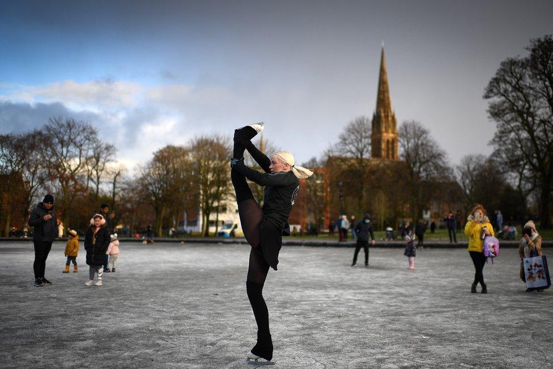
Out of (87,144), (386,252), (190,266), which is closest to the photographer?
(190,266)

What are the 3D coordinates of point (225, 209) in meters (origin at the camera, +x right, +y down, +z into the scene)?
(-6.19, 3.04, 60.78)

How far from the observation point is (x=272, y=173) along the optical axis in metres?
4.95

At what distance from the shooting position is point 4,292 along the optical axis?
999 cm

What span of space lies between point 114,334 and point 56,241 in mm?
44017

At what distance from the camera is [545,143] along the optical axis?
125 feet

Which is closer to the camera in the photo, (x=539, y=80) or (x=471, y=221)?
(x=471, y=221)

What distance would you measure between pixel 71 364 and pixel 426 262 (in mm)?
16522

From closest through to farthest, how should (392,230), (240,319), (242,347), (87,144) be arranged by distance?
(242,347)
(240,319)
(392,230)
(87,144)

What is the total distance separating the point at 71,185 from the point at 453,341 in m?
48.6

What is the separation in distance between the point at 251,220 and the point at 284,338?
7.07ft

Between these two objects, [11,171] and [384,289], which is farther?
[11,171]

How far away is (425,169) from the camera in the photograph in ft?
171

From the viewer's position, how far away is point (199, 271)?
15.7 m

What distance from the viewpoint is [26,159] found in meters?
48.8

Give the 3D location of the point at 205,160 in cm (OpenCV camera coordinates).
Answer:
(-797, -267, 5588)

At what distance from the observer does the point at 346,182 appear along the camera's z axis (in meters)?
51.8

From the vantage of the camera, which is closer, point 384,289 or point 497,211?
point 384,289

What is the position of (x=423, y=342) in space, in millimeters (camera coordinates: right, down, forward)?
(1774, 1901, 6012)

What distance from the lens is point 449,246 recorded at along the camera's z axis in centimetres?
2975

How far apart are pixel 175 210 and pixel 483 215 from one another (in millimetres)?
49149

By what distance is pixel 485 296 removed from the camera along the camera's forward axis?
32.6 feet

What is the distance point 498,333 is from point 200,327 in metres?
3.92
